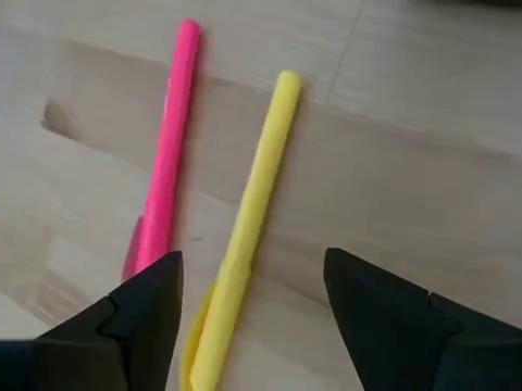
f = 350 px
Tell me the sideways offset of the yellow pen at (206, 351) relative to the end effector.
For the yellow pen at (206, 351): 1.5 cm left.
Using the camera on my hand, how far up or down is the yellow pen at (206, 351) from where I point?
Approximately 4.8 cm down.
Give the distance from the end effector fingertips to the pink pen at (154, 231).
The pink pen at (154, 231) is 5.5 cm away.
remaining end effector advance to the yellow pen at (206, 351)?
That'd be 1.3 cm.
